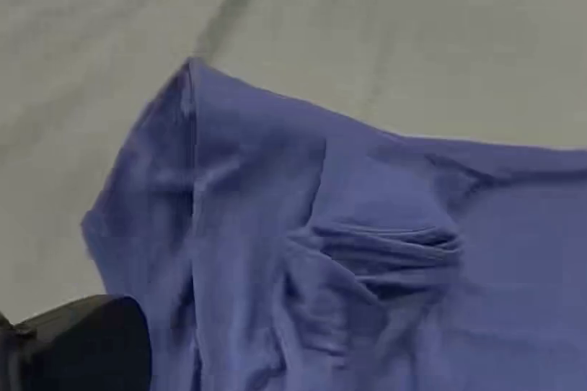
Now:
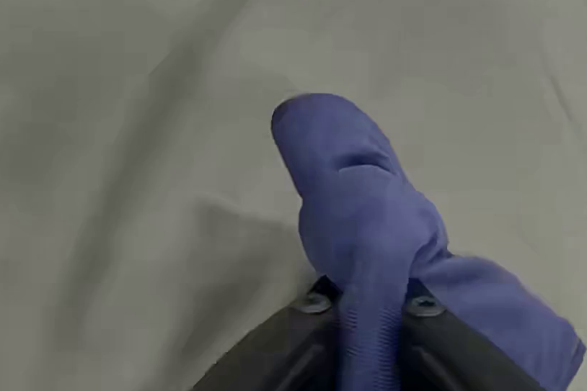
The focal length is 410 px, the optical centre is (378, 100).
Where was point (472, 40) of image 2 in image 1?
[457, 53]
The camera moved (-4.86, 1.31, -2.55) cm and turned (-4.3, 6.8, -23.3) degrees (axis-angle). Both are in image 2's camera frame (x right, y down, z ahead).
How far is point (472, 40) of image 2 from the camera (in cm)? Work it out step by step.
In image 1: (457, 53)
Lens distortion: small
With the camera's turn undone = (457, 53) rotated by (4.3, -6.8, 23.3) degrees = (427, 49)
Shift in x = 427 - 472 = -45 px
Pixels from centre = 427 - 378 = 49 px
Depth = (focal length × move right - pixels from centre × move ahead) / shift = (410 × (-4.86) - 49 × (-2.55)) / (-45) = (-1992.6 - (-124.95)) / (-45) = -1867.65 / (-45) = 41.5 cm
